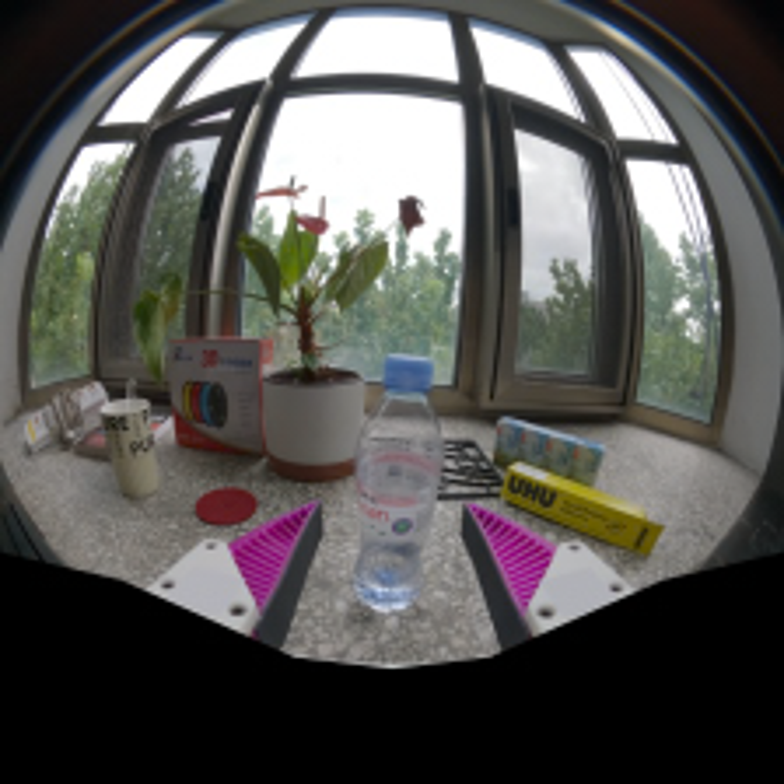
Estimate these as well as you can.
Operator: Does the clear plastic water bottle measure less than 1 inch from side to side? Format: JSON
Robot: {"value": false}
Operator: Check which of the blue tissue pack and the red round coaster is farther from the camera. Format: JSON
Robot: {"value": "blue tissue pack"}
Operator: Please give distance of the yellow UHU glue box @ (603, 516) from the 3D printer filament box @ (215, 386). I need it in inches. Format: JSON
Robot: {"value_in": 24.9}
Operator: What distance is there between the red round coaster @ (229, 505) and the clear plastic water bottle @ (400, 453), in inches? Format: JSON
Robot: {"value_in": 11.6}
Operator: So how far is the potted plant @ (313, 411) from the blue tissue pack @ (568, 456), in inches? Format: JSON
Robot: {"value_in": 15.8}
